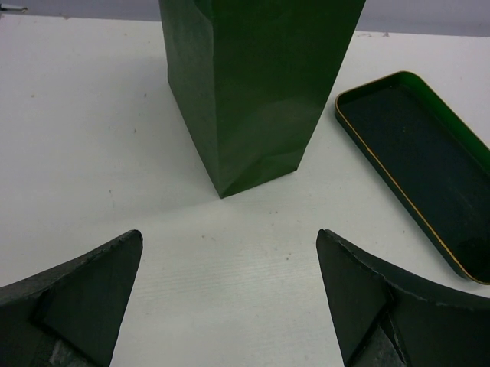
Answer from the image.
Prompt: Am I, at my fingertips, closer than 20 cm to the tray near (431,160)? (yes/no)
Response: No

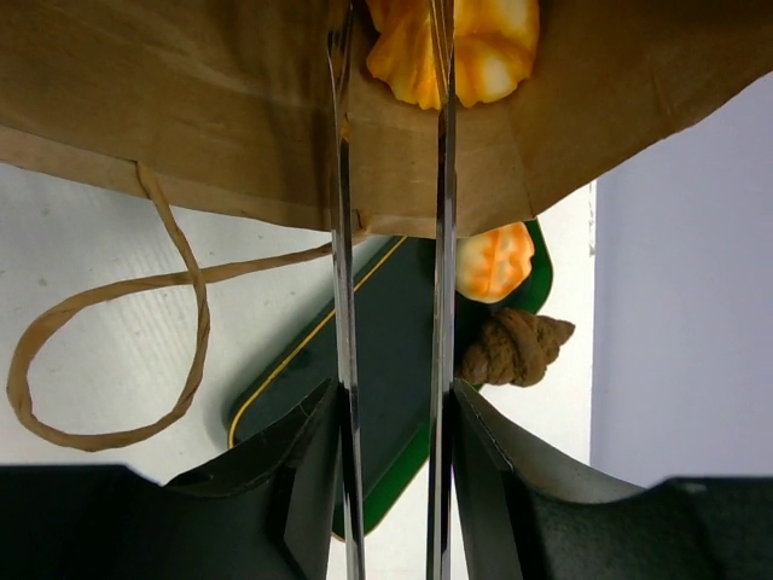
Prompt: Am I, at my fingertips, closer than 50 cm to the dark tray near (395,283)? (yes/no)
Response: Yes

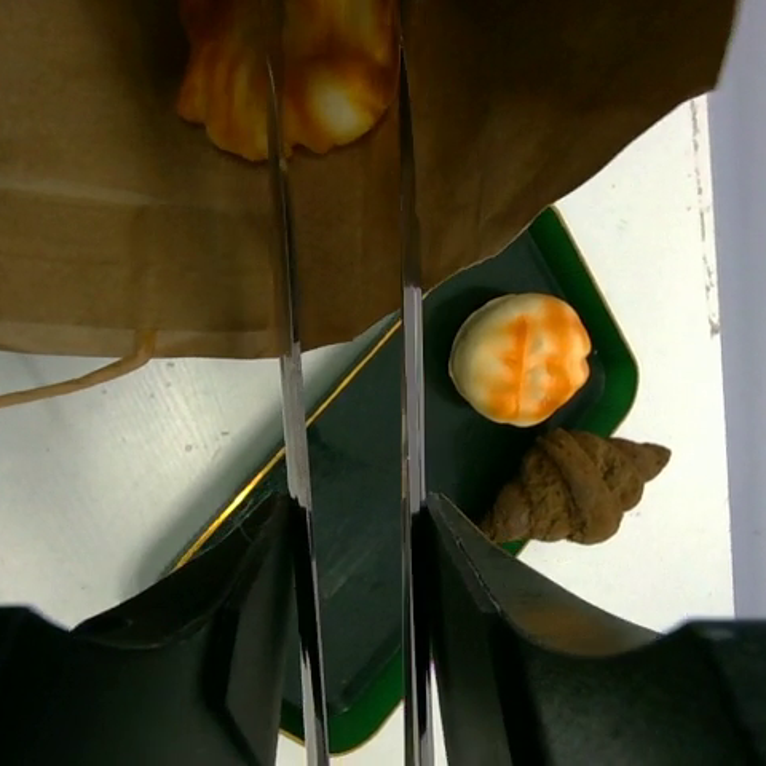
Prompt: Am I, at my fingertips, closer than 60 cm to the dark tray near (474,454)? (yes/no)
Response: Yes

